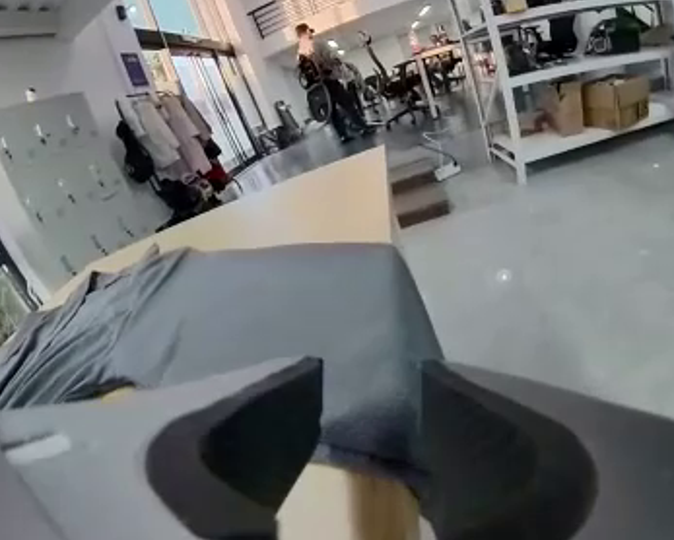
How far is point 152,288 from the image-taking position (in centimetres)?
33.2

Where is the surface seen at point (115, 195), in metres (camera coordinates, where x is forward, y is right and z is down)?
(2.012, -1.778, -0.522)

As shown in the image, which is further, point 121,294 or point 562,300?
point 562,300

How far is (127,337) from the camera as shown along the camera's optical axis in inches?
10.06

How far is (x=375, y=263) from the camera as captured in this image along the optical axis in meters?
0.206

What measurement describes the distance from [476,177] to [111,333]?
2.104 meters

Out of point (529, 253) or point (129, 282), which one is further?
point (529, 253)

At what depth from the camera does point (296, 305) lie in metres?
0.200

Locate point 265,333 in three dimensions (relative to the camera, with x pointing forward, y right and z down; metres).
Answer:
(0.187, -0.046, 0.041)

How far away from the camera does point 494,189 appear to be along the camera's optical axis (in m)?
1.626

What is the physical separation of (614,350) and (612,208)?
83.9 cm

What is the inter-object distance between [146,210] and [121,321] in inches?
119.35

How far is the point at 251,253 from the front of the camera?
31.3 cm

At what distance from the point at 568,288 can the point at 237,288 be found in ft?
3.809

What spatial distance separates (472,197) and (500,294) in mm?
843

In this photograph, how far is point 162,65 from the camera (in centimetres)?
339.2

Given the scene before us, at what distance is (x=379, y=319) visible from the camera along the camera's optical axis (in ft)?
0.533

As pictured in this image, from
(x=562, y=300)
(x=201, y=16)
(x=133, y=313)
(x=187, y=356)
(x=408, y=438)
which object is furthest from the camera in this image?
(x=201, y=16)

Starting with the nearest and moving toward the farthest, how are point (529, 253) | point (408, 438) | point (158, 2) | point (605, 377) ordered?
point (408, 438) → point (605, 377) → point (529, 253) → point (158, 2)

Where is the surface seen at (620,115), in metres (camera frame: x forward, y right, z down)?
(1.137, 1.735, -0.877)

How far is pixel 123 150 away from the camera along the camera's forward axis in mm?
2464

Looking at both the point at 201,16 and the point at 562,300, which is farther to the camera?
the point at 201,16

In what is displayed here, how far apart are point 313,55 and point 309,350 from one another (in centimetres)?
355.1
